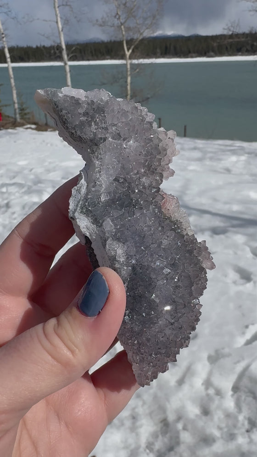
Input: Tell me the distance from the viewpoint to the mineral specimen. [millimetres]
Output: 182
